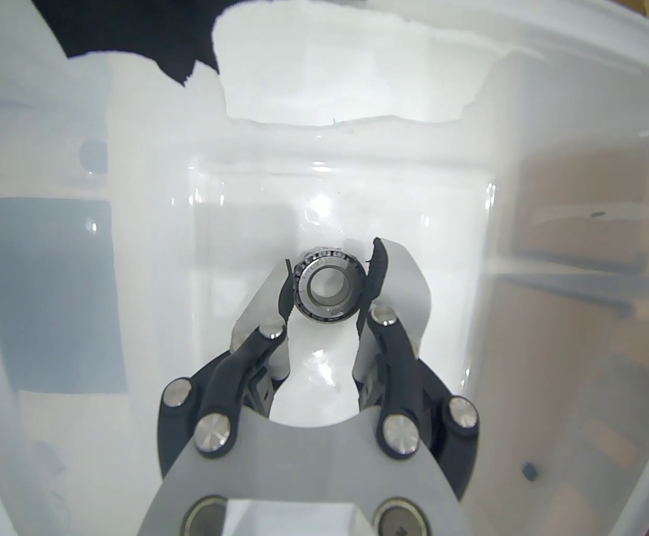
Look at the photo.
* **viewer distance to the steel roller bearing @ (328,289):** 13 cm.
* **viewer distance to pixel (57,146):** 11 cm.
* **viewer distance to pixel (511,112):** 13 cm.
